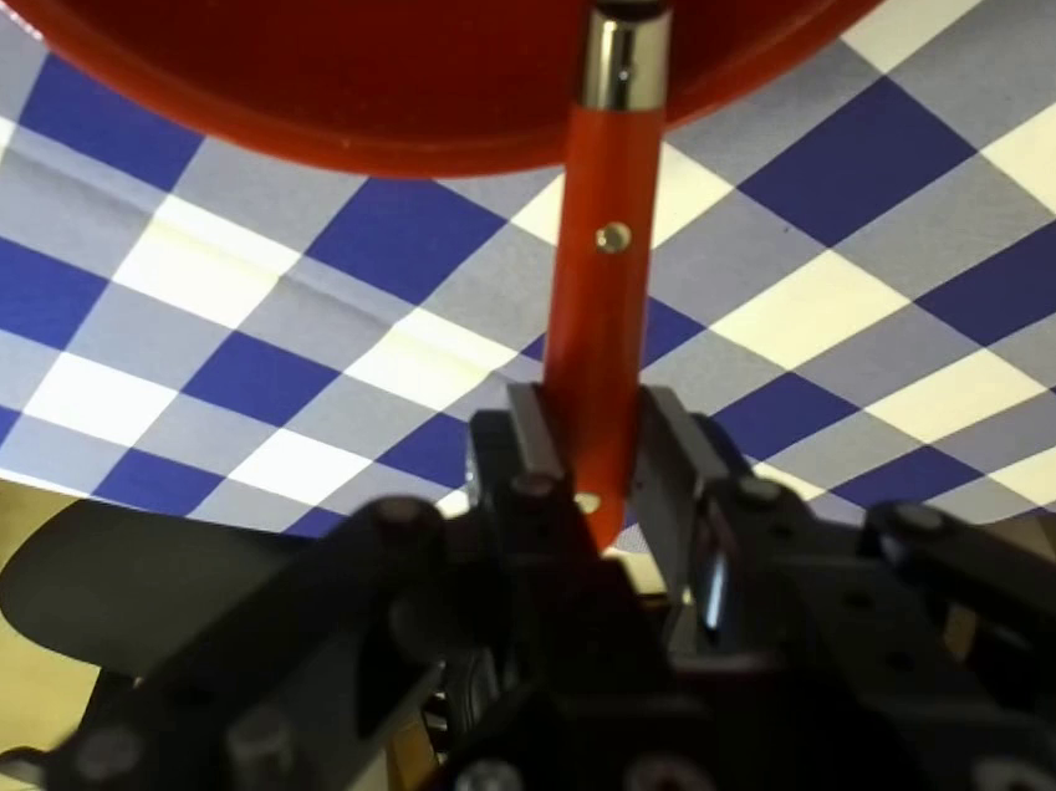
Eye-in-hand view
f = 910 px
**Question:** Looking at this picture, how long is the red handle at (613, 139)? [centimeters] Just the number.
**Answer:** 6.4

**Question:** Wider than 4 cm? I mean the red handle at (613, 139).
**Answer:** no

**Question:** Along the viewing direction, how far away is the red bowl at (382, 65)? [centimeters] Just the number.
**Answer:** 16.7

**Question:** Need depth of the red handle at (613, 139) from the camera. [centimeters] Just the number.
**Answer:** 14.1

